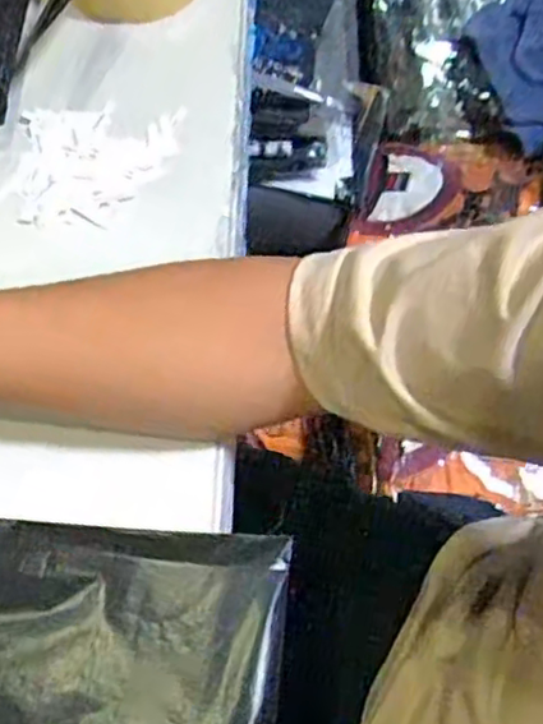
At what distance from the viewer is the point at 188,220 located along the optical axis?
1.731 feet

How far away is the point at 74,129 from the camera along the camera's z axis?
0.559 m

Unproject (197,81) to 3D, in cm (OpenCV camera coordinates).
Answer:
(-5.4, -20.2, 57.7)

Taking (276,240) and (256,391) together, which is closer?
(256,391)

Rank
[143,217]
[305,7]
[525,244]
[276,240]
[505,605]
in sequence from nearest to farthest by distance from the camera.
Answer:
[525,244]
[505,605]
[143,217]
[305,7]
[276,240]

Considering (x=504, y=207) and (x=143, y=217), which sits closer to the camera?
(x=143, y=217)

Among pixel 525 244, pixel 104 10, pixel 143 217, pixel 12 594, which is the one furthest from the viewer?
pixel 104 10

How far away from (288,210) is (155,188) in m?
0.474

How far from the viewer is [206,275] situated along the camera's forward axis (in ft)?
1.370

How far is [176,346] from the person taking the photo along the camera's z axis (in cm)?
39.3

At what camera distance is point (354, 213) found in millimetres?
1001

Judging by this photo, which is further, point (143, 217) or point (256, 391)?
point (143, 217)

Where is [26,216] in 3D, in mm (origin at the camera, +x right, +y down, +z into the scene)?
(-161, -95, 520)

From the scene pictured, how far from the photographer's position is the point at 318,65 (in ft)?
3.075

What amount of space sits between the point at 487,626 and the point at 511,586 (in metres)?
0.028

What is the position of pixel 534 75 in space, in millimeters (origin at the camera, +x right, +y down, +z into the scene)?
(315, -343, 983)

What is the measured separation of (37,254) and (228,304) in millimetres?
174

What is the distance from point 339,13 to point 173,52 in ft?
1.436

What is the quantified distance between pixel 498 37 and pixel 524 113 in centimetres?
9.8

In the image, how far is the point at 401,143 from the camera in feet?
3.389

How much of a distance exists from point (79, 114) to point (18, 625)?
0.352m

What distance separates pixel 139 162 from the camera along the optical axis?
0.545m

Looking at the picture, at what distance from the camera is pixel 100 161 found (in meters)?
0.540
